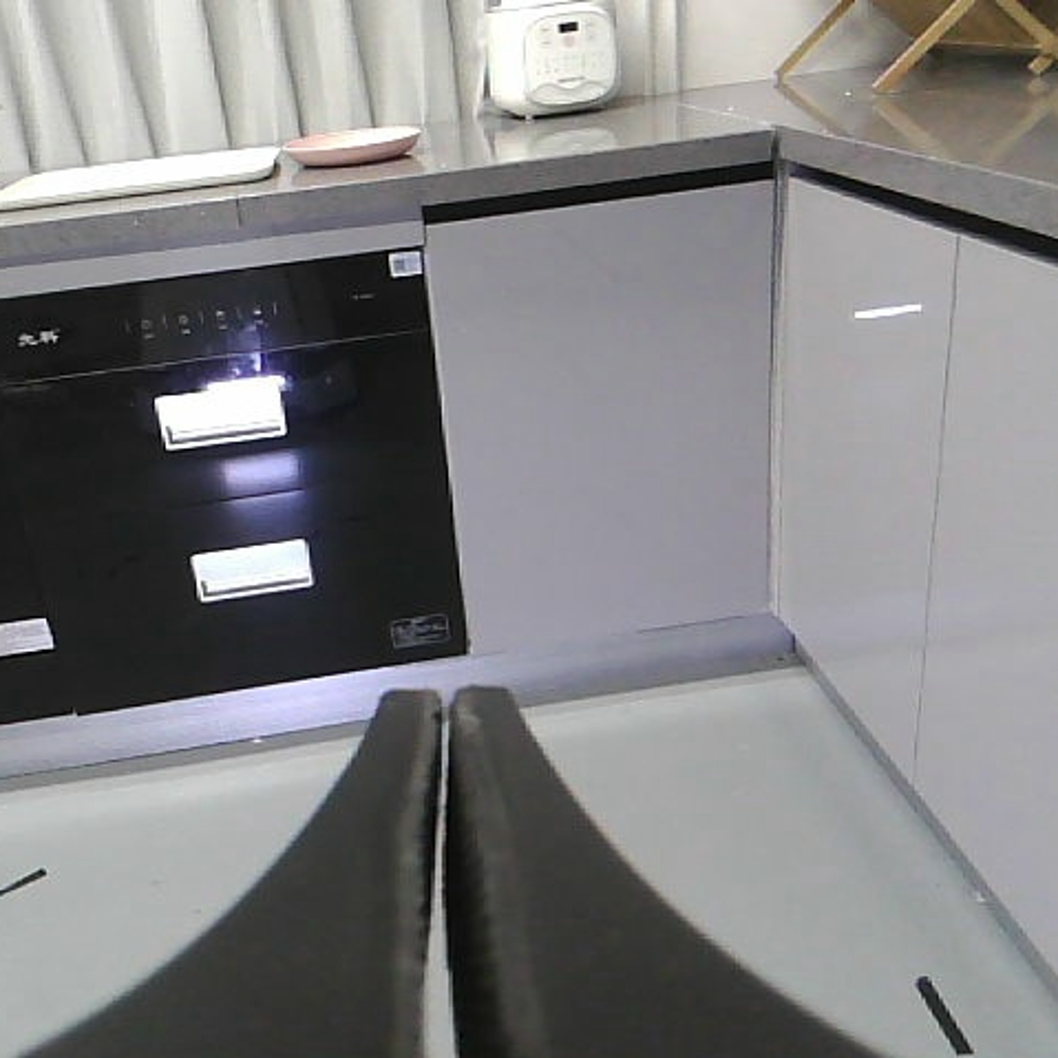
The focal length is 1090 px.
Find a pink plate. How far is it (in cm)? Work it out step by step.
Position in the image: (356, 153)
Endpoints: (291, 155), (415, 139)
Span in pixels = sqrt((415 - 291)^2 + (155 - 139)^2) = 125 px
Real span ≈ 17.3 cm
Distance from the camera = focal length * real span / span in pixels = 1090 * 17.3 / 125 = 150.9 cm
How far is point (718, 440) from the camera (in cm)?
156.6
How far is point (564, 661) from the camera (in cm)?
170.4
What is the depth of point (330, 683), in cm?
167.8
